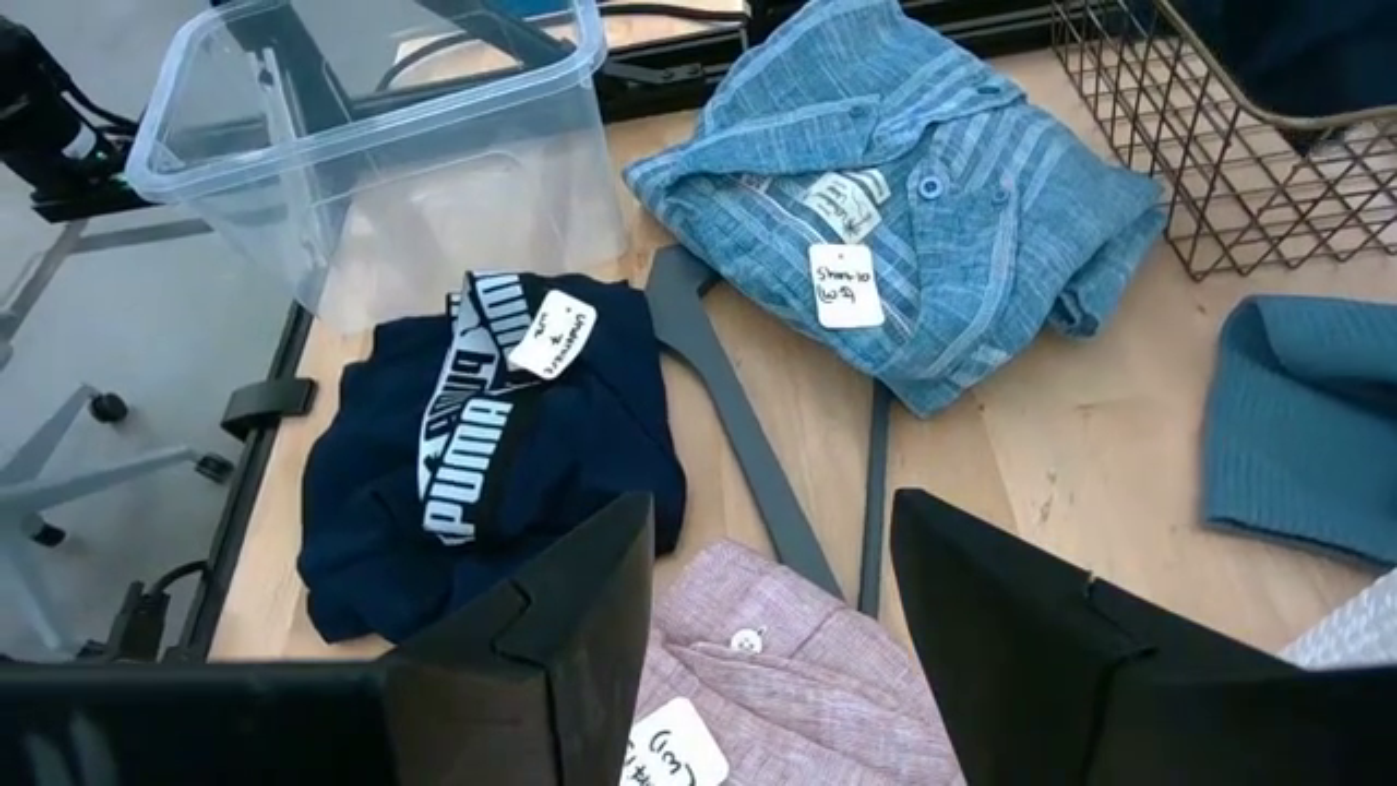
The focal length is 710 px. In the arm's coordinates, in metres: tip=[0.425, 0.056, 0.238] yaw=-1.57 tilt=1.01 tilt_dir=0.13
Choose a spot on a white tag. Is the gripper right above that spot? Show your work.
White tag: pixel (841, 263)
Spot straight below the gripper: (827, 747)
Gap right in the picture ≈ 0.031 m
Gap up in the picture ≈ 0.233 m
Picture right, in the arm's axes = (cos(yaw), sin(yaw)) = (cos(-1.57), sin(-1.57)) = (0.001, -1.000)
Picture up, in the arm's axes = (-sin(yaw), cos(yaw)) = (1.000, 0.001)
Move = gap right × picture right + gap up × picture up = 0.031 × (0.001, -1.000) + 0.233 × (1.000, 0.001) = (0.233, -0.031) m
New position = tip + move = (0.425, 0.056) + (0.233, -0.031) = (0.658, 0.025) m
Distance to move = √(0.233² + (-0.031)²) = 0.235 m
Lined up (within 0.02 m)? 0.235 ≥ 0.02, so no
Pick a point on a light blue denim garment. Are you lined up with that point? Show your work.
Light blue denim garment: pixel (1007, 228)
Spot straight below the gripper: (827, 747)
Gap right in the picture ≈ 0.117 m
Gap up in the picture ≈ 0.239 m
Picture right, in the arm's axes = (cos(yaw), sin(yaw)) = (cos(-1.57), sin(-1.57)) = (0.001, -1.000)
Picture up, in the arm's axes = (-sin(yaw), cos(yaw)) = (1.000, 0.001)
Move = gap right × picture right + gap up × picture up = 0.117 × (0.001, -1.000) + 0.239 × (1.000, 0.001) = (0.239, -0.117) m
New position = tip + move = (0.425, 0.056) + (0.239, -0.117) = (0.664, -0.061) m
Distance to move = √(0.239² + (-0.117)²) = 0.266 m
Lined up (within 0.02 m)? 0.266 ≥ 0.02, so no
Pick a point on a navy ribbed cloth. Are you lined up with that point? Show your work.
Navy ribbed cloth: pixel (1302, 396)
Spot straight below the gripper: (827, 747)
Gap right in the picture ≈ 0.243 m
Gap up in the picture ≈ 0.156 m
Picture right, in the arm's axes = (cos(yaw), sin(yaw)) = (cos(-1.57), sin(-1.57)) = (0.001, -1.000)
Picture up, in the arm's axes = (-sin(yaw), cos(yaw)) = (1.000, 0.001)
Move = gap right × picture right + gap up × picture up = 0.243 × (0.001, -1.000) + 0.156 × (1.000, 0.001) = (0.156, -0.243) m
New position = tip + move = (0.425, 0.056) + (0.156, -0.243) = (0.581, -0.187) m
Distance to move = √(0.156² + (-0.243)²) = 0.289 m
Lined up (within 0.02 m)? 0.289 ≥ 0.02, so no
